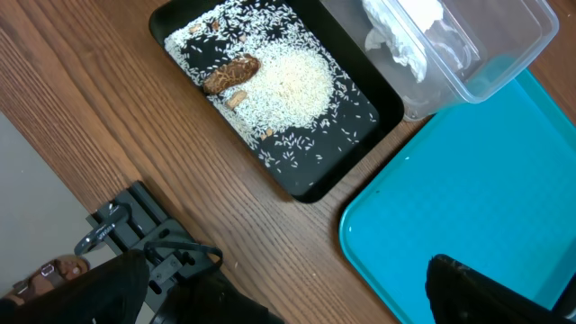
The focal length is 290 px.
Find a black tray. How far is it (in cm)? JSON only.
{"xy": [301, 191], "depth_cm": 35.2}
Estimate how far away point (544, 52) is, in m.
0.489
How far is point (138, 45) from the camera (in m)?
0.333
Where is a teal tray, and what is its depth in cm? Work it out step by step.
Pixel: (468, 207)
Edge pixels: (414, 137), (555, 303)
Apparent size = √((555 − 414)² + (303 − 137)²) = 218 px
Physical size ≈ 30.5 cm
Depth = focal length × physical size ÷ apparent size = 290 × 30.5 ÷ 218 = 40.6 cm
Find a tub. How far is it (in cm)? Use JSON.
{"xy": [487, 62], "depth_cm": 44.0}
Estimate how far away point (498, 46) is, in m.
0.421
